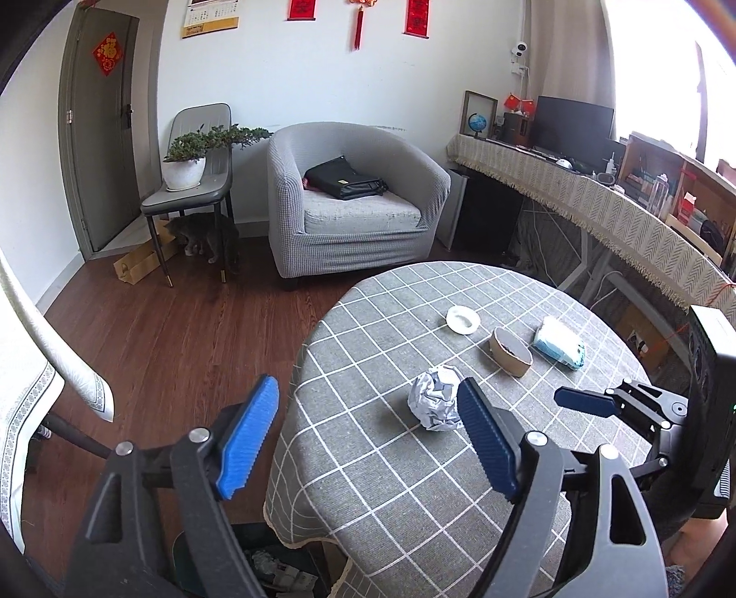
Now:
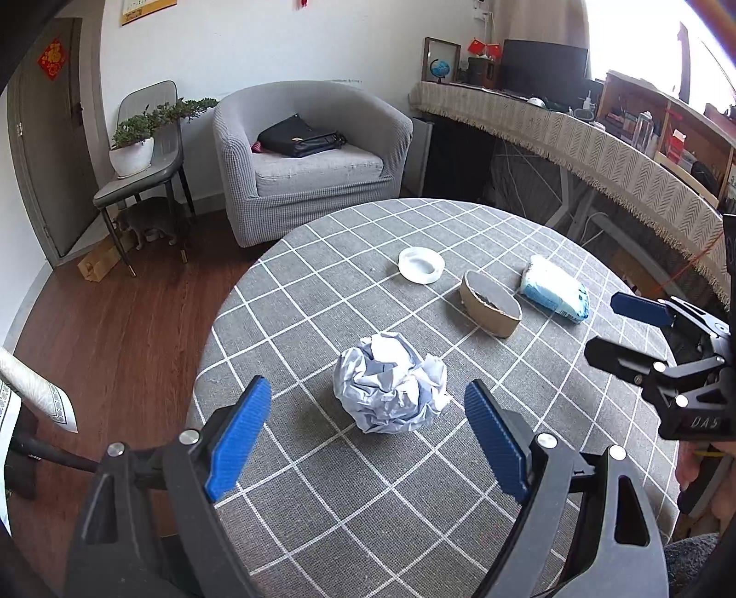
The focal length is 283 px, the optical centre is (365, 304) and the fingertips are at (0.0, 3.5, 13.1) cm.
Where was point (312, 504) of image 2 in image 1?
[389, 476]
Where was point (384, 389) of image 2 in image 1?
[445, 400]
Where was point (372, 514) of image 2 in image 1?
[429, 484]
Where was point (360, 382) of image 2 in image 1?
[431, 394]
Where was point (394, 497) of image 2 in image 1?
[443, 474]
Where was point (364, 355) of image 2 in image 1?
[432, 379]
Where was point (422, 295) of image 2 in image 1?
[462, 343]
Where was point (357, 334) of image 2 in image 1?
[418, 366]
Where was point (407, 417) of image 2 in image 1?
[456, 420]
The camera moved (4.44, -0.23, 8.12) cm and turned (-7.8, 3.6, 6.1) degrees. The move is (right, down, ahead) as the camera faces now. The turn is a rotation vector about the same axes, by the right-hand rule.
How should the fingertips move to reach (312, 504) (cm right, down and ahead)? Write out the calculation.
Same point in image 1: (389, 476)
Lens distortion: too large to triangulate
Estimated depth ~ 11.4 cm
Right of the camera ~ -2.7 cm
Down from the camera ~ 10.0 cm
Offset = (right, down, depth) - fingertips = (-2.7, 10.0, 11.4) - (0.0, 3.5, 13.1) = (-2.7, 6.5, -1.7) cm
Between the fingers? no
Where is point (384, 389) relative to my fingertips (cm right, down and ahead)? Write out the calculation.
Same point in image 1: (445, 400)
Lens distortion: too large to triangulate
Estimated depth ~ 12.8 cm
Right of the camera ~ 0.9 cm
Down from the camera ~ 4.0 cm
Offset = (right, down, depth) - fingertips = (0.9, 4.0, 12.8) - (0.0, 3.5, 13.1) = (0.9, 0.5, -0.3) cm
Between the fingers? yes
